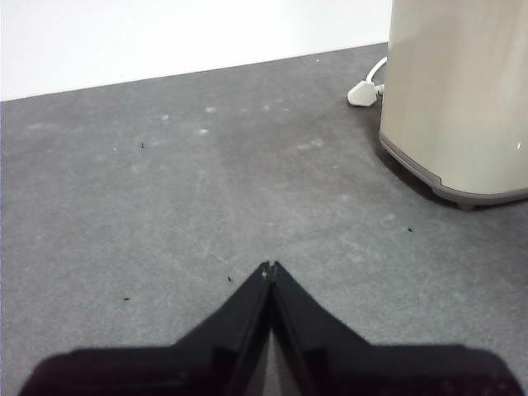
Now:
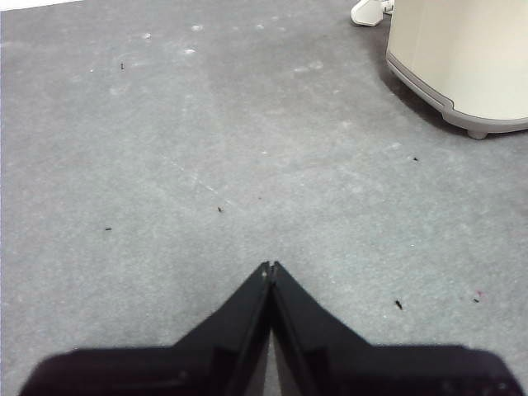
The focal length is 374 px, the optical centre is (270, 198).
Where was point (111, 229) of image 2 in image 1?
[129, 299]
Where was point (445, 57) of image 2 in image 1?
[430, 140]
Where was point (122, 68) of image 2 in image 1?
[142, 147]
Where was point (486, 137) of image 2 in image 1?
[474, 209]
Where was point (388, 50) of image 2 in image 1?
[381, 130]
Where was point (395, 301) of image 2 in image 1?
hidden
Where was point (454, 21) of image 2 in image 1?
[434, 110]
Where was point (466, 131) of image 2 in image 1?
[455, 204]
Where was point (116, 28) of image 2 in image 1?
[138, 111]
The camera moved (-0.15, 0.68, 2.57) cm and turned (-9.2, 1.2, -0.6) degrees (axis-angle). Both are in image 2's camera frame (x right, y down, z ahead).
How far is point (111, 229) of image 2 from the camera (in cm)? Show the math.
Match in image 1: (129, 299)
Lens distortion: small
Without the rotation = (129, 299) rotated by (9.2, -1.2, 0.6) degrees = (124, 236)
Parallax in x = 124 - 111 = 13 px
Pixels from centre = 124 - 270 = -146 px
Depth = (focal length · move right - pixels from centre · move ahead) / parallax = (374 · (-0.15) - (-146) · 2.57) / 13 = (-56.1 - (-375.22)) / 13 = 319.12 / 13 = 24.5 cm
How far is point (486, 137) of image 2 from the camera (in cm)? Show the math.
Match in image 1: (474, 209)
Lens distortion: small
Without the rotation = (474, 209) rotated by (9.2, -1.2, 0.6) degrees = (466, 151)
Parallax in x = 466 - 486 = -20 px
Pixels from centre = 466 - 270 = 196 px
Depth = (focal length · move right - pixels from centre · move ahead) / parallax = (374 · (-0.15) - 196 · 2.57) / (-20) = (-56.1 - 503.72) / (-20) = -559.82 / (-20) = 28.0 cm
